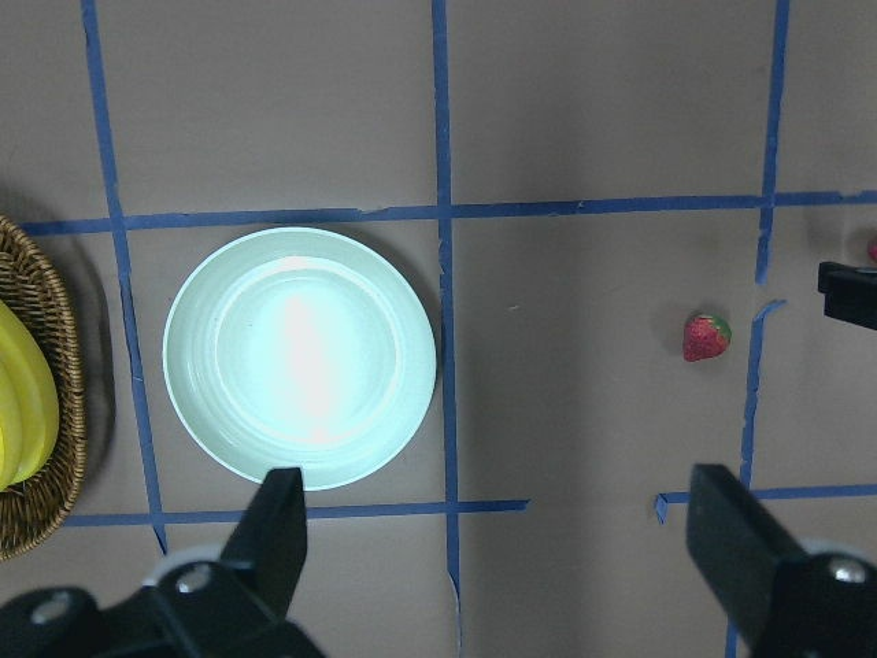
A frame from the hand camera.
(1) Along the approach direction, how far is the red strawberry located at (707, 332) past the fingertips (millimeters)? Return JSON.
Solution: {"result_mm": 309}
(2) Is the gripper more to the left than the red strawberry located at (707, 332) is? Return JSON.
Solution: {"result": true}
